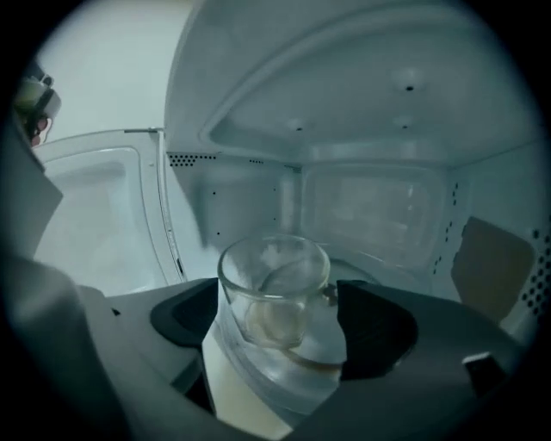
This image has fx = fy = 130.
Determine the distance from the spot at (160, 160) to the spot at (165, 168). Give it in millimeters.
Approximately 11 mm.

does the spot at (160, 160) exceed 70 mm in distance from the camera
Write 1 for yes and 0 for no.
1

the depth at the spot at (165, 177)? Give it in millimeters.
It's roughly 122 mm from the lens.

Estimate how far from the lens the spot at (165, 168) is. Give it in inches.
The camera is 4.7 in from the spot at (165, 168).

